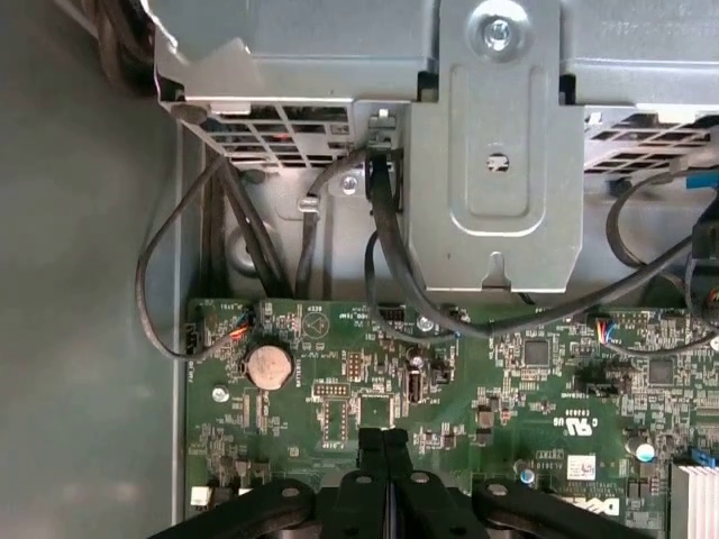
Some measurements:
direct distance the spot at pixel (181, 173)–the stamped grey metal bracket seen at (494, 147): 14.1 cm
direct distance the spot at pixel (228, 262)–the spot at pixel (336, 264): 5.4 cm
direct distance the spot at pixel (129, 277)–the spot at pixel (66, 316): 3.6 cm
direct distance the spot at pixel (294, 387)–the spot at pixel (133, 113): 13.2 cm
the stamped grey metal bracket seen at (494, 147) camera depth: 12.4 cm
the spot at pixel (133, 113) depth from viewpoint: 16.2 cm
